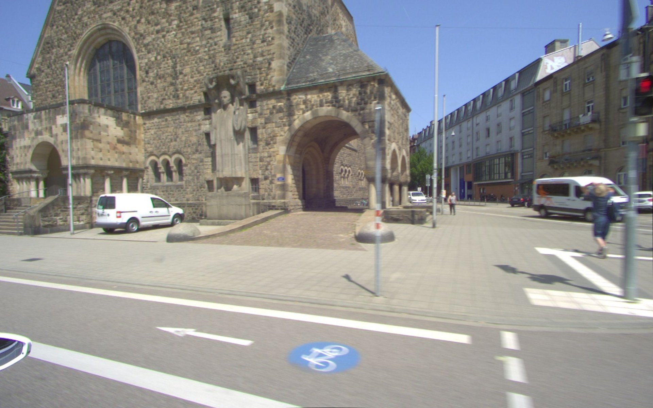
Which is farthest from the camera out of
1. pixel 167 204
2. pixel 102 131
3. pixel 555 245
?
pixel 102 131

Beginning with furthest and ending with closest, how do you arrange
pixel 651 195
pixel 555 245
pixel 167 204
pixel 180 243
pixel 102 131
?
pixel 651 195 → pixel 102 131 → pixel 167 204 → pixel 180 243 → pixel 555 245

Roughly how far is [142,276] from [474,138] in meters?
65.8

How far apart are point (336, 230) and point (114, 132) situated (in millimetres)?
15318

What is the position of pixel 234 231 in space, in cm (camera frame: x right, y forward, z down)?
(-382, 1377, 85)

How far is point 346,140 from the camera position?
74.5ft

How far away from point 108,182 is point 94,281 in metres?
15.2

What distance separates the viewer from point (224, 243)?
11.5 m

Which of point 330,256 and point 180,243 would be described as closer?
point 330,256

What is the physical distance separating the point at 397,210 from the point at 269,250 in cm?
749

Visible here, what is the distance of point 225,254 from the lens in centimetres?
938

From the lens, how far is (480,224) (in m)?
15.7

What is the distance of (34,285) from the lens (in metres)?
6.49

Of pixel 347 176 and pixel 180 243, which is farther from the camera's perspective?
pixel 347 176

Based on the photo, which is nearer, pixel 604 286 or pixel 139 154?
pixel 604 286

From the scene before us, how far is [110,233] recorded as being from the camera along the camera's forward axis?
15.2 meters

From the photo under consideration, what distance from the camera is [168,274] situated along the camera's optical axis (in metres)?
7.30

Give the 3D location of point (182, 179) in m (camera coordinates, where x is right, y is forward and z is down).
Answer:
(-9.10, 21.05, -1.86)

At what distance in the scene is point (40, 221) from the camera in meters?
16.3

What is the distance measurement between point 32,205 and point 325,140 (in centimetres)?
1797

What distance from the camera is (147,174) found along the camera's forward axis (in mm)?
21614

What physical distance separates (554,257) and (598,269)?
123 centimetres

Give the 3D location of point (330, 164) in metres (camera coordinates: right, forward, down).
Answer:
(0.23, 23.29, -3.05)
